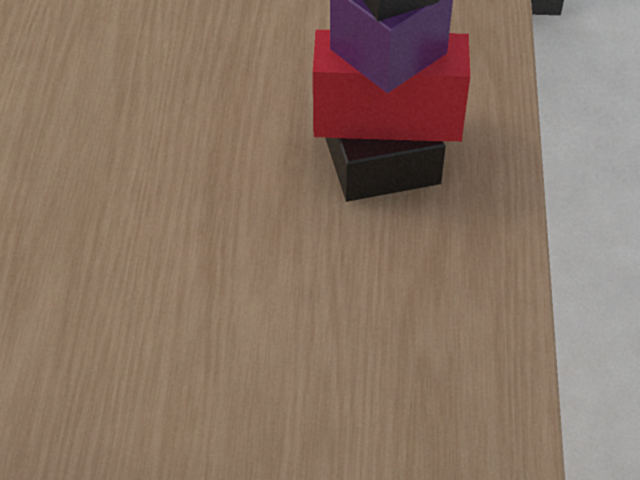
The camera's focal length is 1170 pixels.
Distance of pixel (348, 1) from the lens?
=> About 58 centimetres.
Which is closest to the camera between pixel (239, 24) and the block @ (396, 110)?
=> The block @ (396, 110).
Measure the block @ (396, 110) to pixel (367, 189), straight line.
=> About 5 centimetres.
